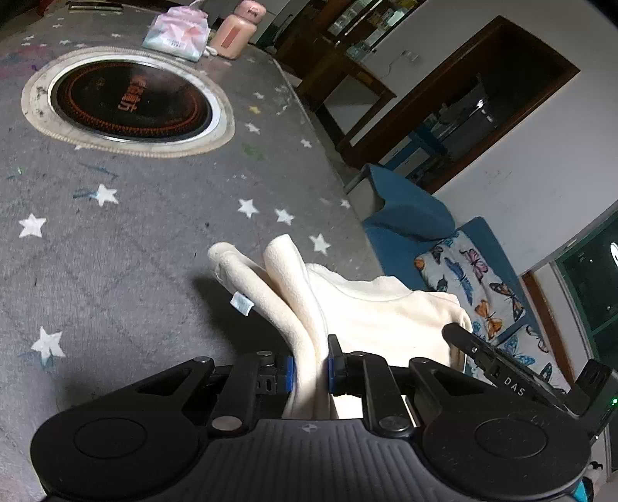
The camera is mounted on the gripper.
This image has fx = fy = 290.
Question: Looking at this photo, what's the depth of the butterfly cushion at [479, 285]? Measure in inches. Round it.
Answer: 51 inches

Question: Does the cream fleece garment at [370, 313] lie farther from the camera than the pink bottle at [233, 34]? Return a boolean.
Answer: false

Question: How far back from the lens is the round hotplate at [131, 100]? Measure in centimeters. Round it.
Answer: 26 centimeters

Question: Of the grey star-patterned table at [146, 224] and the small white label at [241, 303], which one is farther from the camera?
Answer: the grey star-patterned table

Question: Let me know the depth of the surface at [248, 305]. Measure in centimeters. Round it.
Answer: 15 centimeters

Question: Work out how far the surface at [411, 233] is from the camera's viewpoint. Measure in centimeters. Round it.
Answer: 133 centimeters

